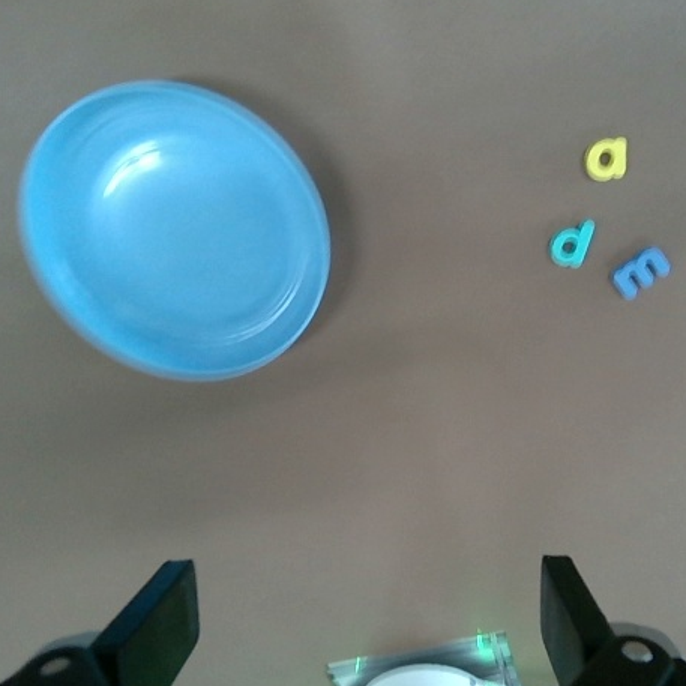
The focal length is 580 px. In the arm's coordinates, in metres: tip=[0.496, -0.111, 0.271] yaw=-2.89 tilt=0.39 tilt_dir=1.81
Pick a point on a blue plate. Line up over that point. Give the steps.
Blue plate: pixel (174, 221)
Where the gripper would land: (393, 254)
Error right in the image ≈ -0.148 m
Error up in the image ≈ 0.029 m
Image right, in the arm's axes = (cos(yaw), sin(yaw)) = (cos(-2.89), sin(-2.89)) = (-0.969, -0.249)
Image up, in the arm's axes = (-sin(yaw), cos(yaw)) = (0.249, -0.969)
Move = error right × image right + error up × image up = -0.148 × (-0.969, -0.249) + 0.029 × (0.249, -0.969) = (0.151, 0.009) m
Goal = tip + move = (0.496, -0.111) + (0.151, 0.009) = (0.647, -0.102) m
Distance to move = √(0.151² + 0.009²) = 0.151 m
Lined up already (within 0.02 m)? 0.151 ≥ 0.02, so no
